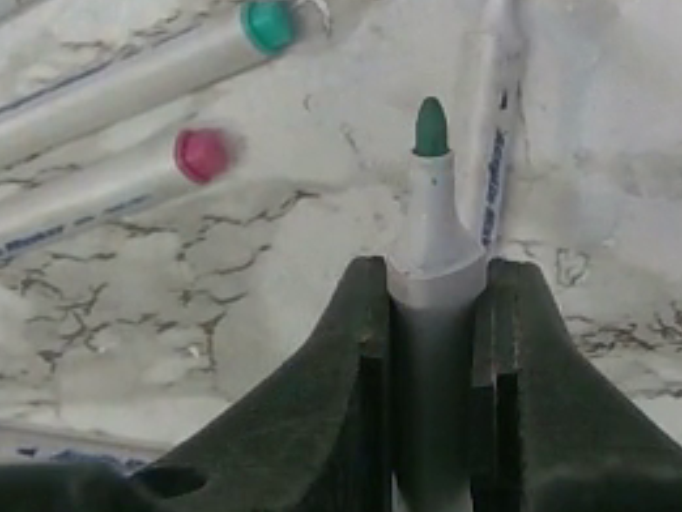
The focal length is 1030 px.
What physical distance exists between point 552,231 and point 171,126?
3.56 inches

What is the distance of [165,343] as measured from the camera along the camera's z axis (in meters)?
0.26

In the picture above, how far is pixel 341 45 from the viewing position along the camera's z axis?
0.750 feet

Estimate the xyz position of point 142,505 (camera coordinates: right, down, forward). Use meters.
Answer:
(-0.008, 0.010, 0.043)

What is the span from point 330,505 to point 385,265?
0.07 metres

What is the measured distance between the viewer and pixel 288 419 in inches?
3.60

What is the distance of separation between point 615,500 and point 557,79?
0.19 metres

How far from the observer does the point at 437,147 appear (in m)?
0.15

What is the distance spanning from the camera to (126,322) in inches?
10.12

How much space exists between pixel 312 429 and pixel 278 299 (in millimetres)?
157

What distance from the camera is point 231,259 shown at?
0.25 meters

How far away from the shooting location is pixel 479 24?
218 millimetres

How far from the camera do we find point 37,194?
0.806ft

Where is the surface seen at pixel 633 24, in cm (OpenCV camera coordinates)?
(6.2, -4.9, 21.1)

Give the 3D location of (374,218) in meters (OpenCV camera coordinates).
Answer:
(0.008, -0.009, 0.236)

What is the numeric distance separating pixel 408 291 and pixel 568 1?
0.10 meters

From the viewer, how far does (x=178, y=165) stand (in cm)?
23.1
